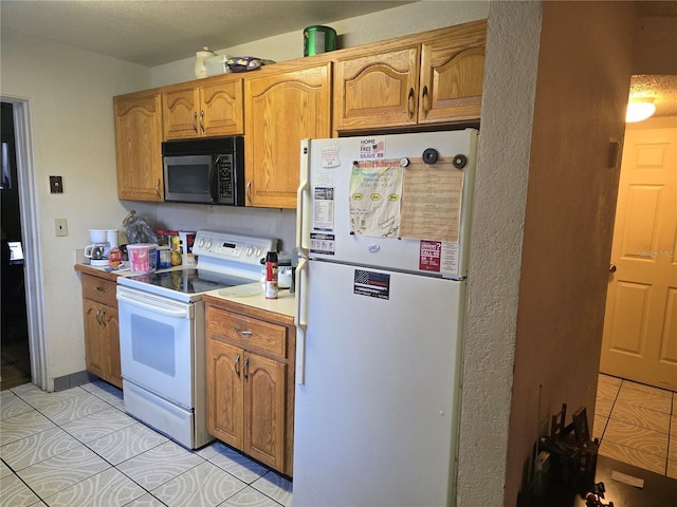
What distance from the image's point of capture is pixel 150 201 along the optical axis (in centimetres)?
329

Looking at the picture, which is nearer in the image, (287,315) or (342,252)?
(342,252)

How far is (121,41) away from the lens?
2879mm

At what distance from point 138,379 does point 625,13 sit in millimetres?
3152

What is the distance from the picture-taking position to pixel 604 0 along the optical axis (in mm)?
1539

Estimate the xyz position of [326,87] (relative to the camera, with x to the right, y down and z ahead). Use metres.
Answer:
(-0.06, -0.81, 2.14)

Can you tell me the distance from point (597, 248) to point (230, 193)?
6.39 feet

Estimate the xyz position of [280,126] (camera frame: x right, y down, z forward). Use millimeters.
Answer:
(-308, -681, 2342)

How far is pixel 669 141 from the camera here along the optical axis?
3.35m

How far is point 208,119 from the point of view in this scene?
268 cm

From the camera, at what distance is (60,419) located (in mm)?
2758

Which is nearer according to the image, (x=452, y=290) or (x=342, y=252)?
(x=452, y=290)

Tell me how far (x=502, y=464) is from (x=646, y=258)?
3082 mm

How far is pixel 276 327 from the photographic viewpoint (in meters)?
2.06

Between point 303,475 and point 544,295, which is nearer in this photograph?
point 544,295

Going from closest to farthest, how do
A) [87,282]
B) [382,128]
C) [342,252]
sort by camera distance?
[342,252], [382,128], [87,282]

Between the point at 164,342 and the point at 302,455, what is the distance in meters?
1.08

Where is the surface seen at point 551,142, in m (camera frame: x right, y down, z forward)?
(0.60, -0.32, 1.24)

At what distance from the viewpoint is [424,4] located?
7.09ft

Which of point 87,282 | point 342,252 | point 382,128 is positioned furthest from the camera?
point 87,282

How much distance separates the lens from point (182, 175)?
9.42ft

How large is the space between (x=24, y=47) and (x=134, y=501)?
2810 millimetres

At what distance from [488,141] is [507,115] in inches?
2.9
